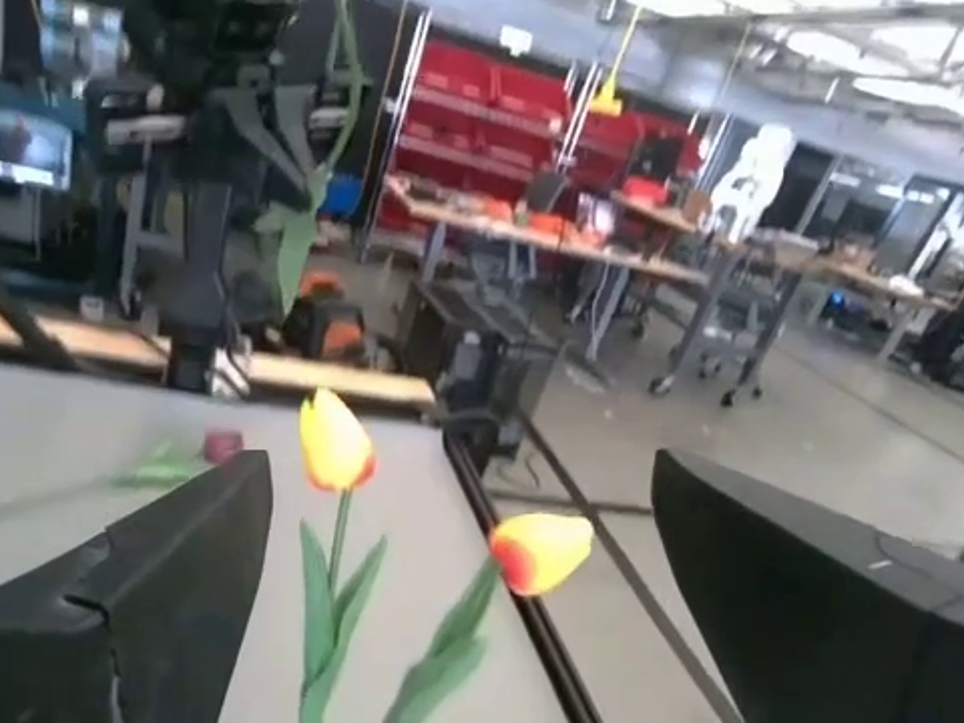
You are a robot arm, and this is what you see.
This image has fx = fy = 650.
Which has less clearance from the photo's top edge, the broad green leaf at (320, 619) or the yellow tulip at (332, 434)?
the yellow tulip
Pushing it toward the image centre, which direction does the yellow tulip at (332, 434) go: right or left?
right
